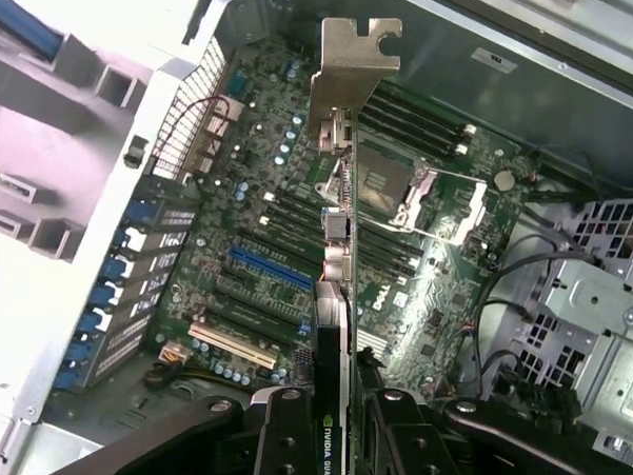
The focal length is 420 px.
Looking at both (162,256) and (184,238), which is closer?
(162,256)

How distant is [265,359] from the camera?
0.39 metres

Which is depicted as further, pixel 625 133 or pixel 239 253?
pixel 239 253

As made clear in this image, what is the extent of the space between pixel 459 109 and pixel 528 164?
89 mm

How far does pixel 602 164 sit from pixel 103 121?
1.544 feet

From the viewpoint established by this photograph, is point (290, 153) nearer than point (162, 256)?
No

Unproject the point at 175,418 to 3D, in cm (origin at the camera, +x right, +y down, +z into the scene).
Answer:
(-3.2, 4.1, 9.4)

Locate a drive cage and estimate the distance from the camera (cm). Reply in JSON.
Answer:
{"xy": [590, 315], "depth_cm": 32.7}

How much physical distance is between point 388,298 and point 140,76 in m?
0.32

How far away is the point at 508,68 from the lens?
0.28 meters

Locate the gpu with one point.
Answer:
(338,233)

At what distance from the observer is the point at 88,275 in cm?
24.3

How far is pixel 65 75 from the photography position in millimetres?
378

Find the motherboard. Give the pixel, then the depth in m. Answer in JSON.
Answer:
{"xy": [441, 283], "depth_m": 0.403}

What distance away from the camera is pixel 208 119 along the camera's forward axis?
1.184 ft

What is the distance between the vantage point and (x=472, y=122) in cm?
39.7

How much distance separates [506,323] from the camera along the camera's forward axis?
16.60 inches

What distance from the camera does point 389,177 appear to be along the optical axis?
15.59 inches

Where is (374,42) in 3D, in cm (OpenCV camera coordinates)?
(1.7, -5.7, 12.1)

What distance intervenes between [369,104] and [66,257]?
12.41 inches
